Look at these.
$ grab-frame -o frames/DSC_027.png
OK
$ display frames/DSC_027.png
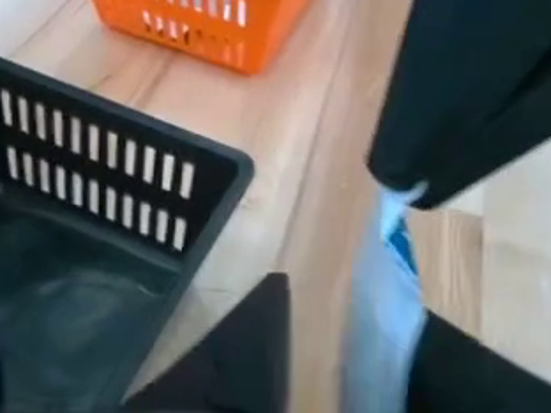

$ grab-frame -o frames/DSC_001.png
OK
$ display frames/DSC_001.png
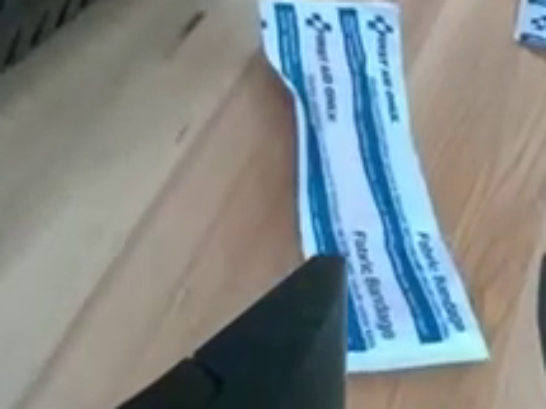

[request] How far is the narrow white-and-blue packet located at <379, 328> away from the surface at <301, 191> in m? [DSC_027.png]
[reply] It comes to 0.162 m.
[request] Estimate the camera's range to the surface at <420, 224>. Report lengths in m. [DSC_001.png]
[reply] About 0.184 m.
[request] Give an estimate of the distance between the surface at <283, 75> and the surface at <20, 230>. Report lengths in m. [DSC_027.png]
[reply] roughly 0.151 m
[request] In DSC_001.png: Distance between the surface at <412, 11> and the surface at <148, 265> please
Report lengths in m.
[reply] Roughly 0.105 m in a straight line.
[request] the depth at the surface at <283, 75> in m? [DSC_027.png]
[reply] Maybe 0.296 m.
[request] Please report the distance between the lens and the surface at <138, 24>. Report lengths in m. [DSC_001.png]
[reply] Looks like 0.194 m.
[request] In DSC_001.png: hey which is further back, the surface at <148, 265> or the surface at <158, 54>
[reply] The farther one is the surface at <158, 54>.
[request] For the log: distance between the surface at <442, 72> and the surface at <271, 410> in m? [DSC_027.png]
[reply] My estimate is 0.052 m.
